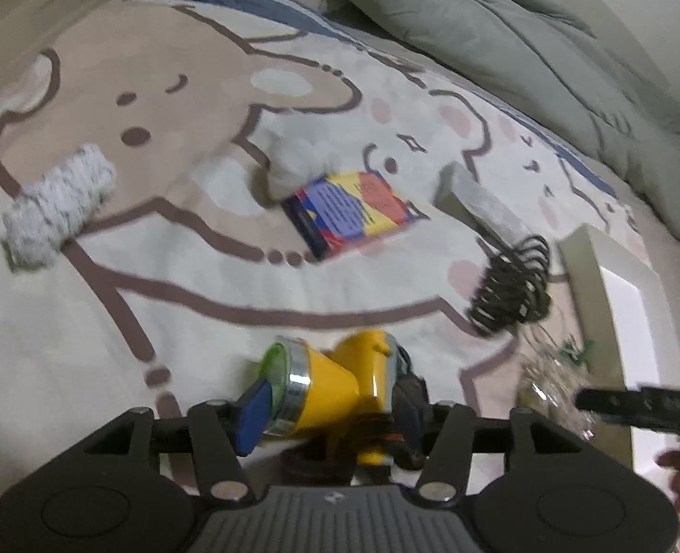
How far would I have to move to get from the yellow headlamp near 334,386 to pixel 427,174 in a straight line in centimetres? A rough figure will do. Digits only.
28

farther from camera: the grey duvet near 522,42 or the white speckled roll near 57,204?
grey duvet

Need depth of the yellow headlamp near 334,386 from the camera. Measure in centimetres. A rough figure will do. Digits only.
15

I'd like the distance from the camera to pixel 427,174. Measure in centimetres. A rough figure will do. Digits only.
35

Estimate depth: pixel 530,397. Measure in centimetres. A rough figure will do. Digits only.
25

